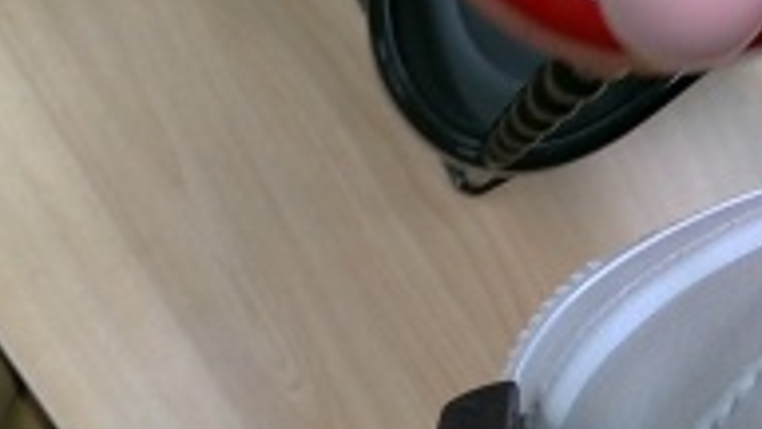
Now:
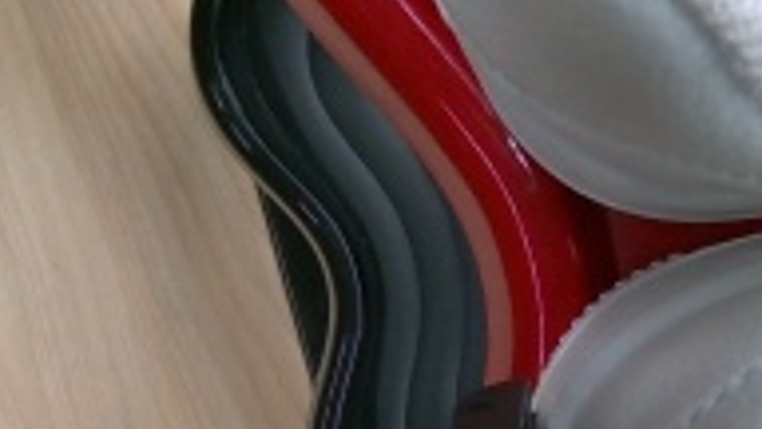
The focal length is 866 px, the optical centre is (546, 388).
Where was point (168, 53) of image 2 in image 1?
out of view
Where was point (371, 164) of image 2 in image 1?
out of view
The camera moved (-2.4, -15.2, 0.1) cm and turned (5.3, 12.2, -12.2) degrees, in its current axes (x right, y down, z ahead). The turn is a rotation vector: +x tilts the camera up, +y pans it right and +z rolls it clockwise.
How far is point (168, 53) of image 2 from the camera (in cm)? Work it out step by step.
Same point in image 1: out of view, so can't triangulate
Estimated depth: about 40.7 cm
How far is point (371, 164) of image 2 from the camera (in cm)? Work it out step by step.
Same point in image 1: out of view, so can't triangulate
Estimated depth: about 34.0 cm
